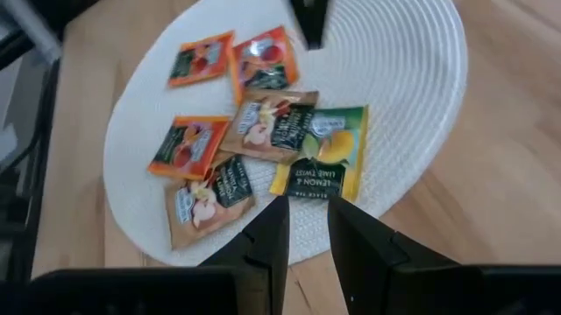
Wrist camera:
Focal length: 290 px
- Looking at this photo, what's the depth of the spot at (449, 34) (centimetres)? Answer in a sentence.
- The range from the camera to the spot at (449, 34) is 21.9cm.
- What is the depth value of the spot at (528, 26) (centimetres)? Answer in a sentence.
- The estimated depth of the spot at (528, 26) from the camera is 20.0cm.
- How far does the spot at (173, 101) sit from the spot at (443, 55) (centimetres)? Answer in a sentence.
- The distance separating the spot at (443, 55) and the spot at (173, 101) is roughly 26.0cm.
- what is distance of the spot at (330, 263) to the camera
(Unit: centimetres) Answer in a sentence.
- The spot at (330, 263) is at a depth of 17.7cm.
- Could you tell me how far apart the spot at (102, 92) and the spot at (449, 34) really are (centimetres)? Answer in a sentence.
- The spot at (102, 92) and the spot at (449, 34) are 40.4cm apart.
